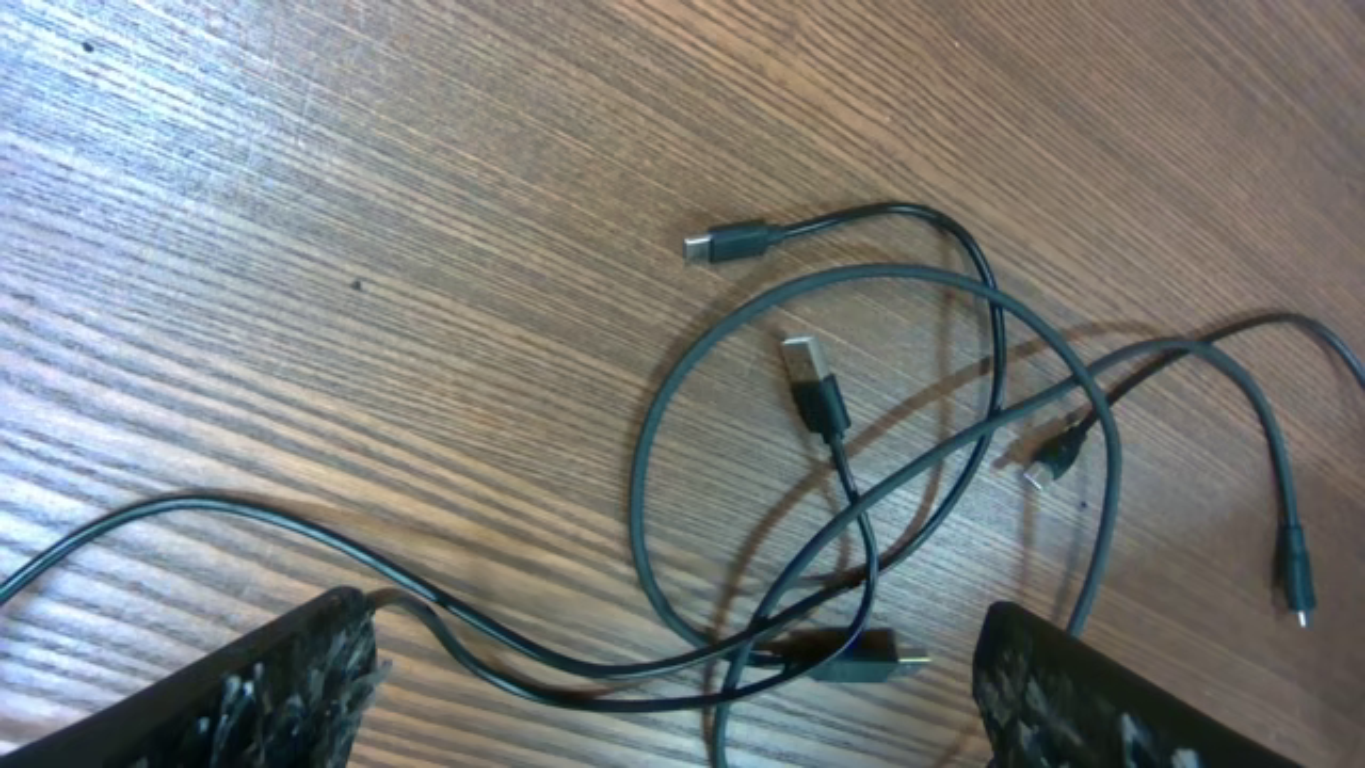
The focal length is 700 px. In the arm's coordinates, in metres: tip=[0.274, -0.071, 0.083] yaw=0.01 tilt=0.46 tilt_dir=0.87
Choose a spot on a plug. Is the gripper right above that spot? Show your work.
Plug: pixel (732, 242)
Going straight down, the gripper lands at: (568, 471)
Offset right in the image ~ 0.045 m
Offset up in the image ~ 0.063 m
Image right, in the arm's axes = (cos(yaw), sin(yaw)) = (cos(0.01), sin(0.01)) = (1.000, 0.010)
Image up, in the arm's axes = (-sin(yaw), cos(yaw)) = (-0.010, 1.000)
Move = offset right * image right + offset up * image up = 0.045 * (1.000, 0.010) + 0.063 * (-0.010, 1.000) = (0.044, 0.063) m
New position = tip + move = (0.274, -0.071) + (0.044, 0.063) = (0.318, -0.008) m
Distance to move = sqrt(0.044**2 + 0.063**2) = 0.077 m
Lined up (within 0.02 m)? 0.077 >= 0.02, so no
